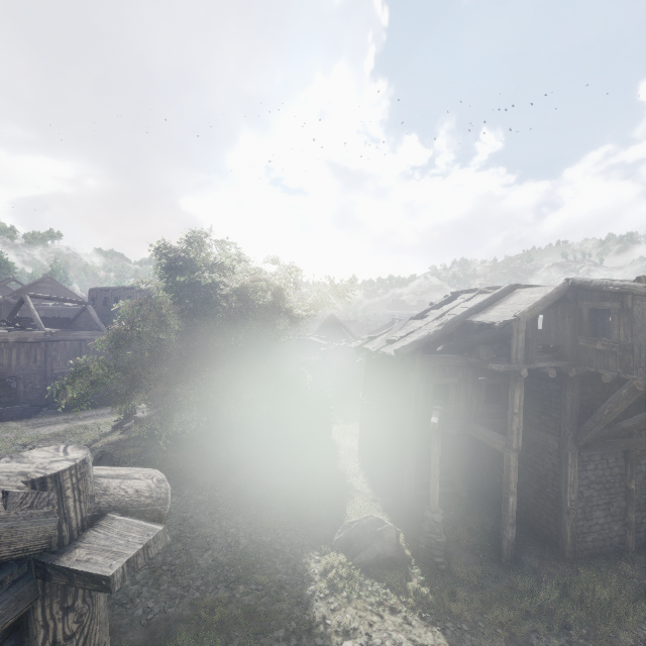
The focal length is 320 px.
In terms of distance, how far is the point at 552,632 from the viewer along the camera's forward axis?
27.7 feet

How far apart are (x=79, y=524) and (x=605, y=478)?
15.7 meters

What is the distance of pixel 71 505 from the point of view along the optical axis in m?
2.17

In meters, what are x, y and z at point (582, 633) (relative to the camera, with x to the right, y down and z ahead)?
(6.93, 8.28, 8.62)

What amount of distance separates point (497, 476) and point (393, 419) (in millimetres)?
5510

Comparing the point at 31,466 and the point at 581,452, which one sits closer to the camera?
the point at 31,466

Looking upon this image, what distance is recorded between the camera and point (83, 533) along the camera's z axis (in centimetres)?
223

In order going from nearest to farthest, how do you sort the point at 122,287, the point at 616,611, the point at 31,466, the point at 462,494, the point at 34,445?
the point at 31,466
the point at 616,611
the point at 462,494
the point at 34,445
the point at 122,287

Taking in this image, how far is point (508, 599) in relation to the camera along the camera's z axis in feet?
31.6

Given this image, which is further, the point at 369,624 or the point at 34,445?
the point at 34,445

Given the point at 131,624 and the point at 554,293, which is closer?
the point at 131,624

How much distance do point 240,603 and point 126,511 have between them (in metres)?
8.52

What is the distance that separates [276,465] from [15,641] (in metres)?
16.1

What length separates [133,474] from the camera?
9.39ft

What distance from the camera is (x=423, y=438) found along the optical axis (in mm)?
15477

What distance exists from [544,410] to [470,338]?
12.3 feet

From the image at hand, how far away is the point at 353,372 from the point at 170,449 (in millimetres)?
19613

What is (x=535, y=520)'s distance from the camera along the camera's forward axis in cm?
1263

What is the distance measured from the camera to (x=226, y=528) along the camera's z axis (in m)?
11.6

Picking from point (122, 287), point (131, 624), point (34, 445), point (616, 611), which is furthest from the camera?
point (122, 287)

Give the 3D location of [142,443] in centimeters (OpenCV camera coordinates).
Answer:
(-1007, 674, 1805)

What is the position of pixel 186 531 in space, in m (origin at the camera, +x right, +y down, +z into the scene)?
(-4.73, 7.21, 11.17)

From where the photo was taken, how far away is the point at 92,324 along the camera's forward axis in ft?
103
